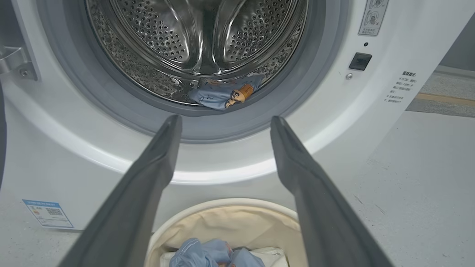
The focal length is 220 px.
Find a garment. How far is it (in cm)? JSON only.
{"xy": [217, 95], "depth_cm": 39.5}
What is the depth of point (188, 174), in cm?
40.5
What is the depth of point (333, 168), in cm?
40.7
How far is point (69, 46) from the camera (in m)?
0.25
